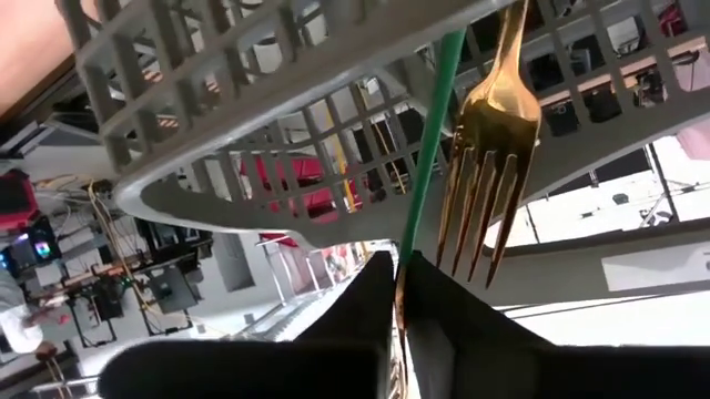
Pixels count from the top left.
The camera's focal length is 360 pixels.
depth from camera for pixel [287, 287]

11.7 ft

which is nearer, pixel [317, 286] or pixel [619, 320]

pixel [619, 320]

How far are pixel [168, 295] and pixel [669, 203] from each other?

13.9 ft

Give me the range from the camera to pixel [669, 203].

8.3 ft

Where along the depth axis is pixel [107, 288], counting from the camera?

12.3 ft

